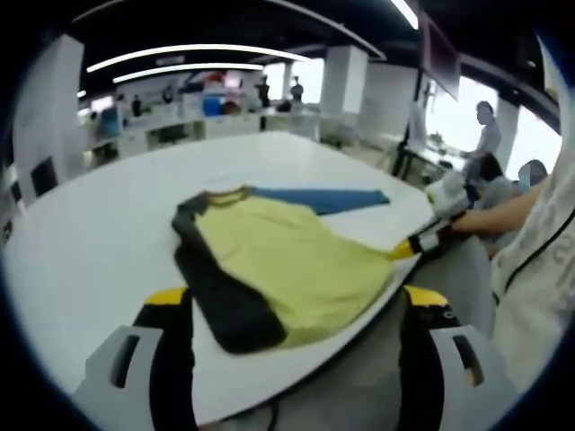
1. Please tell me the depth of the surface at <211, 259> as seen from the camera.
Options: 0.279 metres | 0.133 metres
0.279 metres
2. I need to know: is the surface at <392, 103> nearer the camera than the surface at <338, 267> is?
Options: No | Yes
No
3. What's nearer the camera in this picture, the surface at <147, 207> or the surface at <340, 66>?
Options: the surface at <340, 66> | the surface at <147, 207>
the surface at <147, 207>
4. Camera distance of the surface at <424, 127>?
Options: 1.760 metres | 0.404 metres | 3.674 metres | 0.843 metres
0.843 metres
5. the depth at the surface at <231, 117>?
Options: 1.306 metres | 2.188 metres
2.188 metres
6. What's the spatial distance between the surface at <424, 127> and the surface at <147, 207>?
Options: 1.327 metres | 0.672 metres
1.327 metres
